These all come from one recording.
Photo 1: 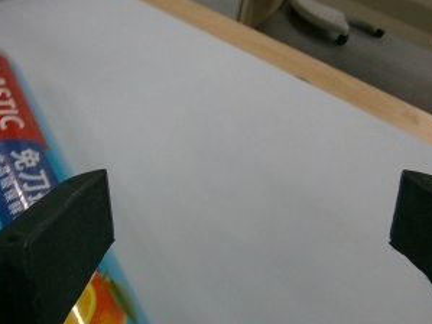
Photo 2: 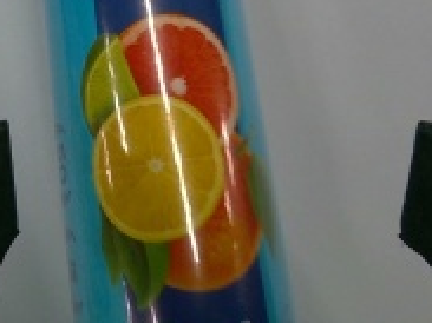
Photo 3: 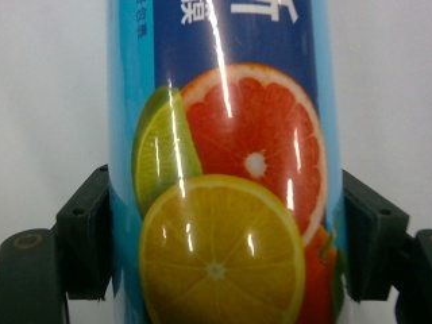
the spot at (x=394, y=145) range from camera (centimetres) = 10.9
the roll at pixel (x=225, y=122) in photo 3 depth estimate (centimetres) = 4.6
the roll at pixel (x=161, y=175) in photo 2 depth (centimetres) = 11.8
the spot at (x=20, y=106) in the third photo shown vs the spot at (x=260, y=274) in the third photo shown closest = spot at (x=260, y=274) in the third photo shown
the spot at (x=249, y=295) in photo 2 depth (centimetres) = 12.0
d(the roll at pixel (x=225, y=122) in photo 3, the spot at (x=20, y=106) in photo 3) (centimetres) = 9.7
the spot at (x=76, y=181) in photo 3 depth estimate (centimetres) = 10.4
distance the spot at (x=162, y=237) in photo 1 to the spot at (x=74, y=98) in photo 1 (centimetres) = 16.2
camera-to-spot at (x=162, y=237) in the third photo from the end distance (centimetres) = 22.0
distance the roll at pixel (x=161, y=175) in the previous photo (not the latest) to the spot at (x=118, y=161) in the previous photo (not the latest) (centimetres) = 1.1
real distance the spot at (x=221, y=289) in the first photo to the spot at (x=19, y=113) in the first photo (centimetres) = 17.1
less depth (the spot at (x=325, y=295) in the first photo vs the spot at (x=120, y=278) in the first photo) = spot at (x=120, y=278) in the first photo
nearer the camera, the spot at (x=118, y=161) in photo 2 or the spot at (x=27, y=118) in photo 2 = spot at (x=118, y=161) in photo 2
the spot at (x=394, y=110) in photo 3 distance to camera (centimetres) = 11.0
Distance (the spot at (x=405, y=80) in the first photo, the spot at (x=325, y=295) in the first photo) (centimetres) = 158.8
